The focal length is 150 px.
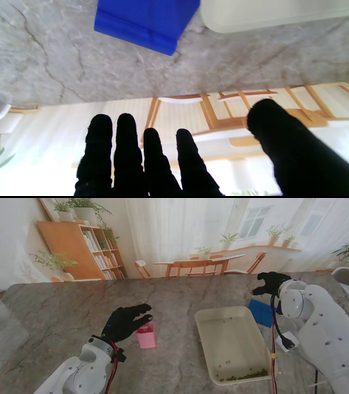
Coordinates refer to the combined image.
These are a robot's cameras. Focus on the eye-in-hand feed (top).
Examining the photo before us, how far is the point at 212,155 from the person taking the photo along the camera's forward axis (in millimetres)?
308

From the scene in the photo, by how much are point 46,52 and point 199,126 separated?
1.083 ft

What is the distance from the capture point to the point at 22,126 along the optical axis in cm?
38.5

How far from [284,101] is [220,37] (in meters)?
0.271

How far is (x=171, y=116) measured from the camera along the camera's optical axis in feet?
1.253

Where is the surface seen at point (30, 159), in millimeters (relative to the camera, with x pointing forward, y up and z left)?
(315, -131, 302)

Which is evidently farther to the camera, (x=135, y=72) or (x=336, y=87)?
(x=336, y=87)

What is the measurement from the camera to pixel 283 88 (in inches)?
15.71

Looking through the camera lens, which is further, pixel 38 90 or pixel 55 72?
pixel 38 90

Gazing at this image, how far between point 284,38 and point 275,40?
0.014 m

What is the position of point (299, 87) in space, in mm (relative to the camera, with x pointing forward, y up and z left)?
(397, 31, -346)

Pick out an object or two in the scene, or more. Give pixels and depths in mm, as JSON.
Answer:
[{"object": "blue scraper", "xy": [147, 21], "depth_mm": 195}]

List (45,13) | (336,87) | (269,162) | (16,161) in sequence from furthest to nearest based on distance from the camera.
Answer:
(336,87)
(16,161)
(269,162)
(45,13)

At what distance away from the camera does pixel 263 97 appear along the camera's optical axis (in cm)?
38.7

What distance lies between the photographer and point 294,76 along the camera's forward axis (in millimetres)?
358

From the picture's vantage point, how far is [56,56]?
0.841 ft

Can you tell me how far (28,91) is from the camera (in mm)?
356

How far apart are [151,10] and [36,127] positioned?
1.370 ft
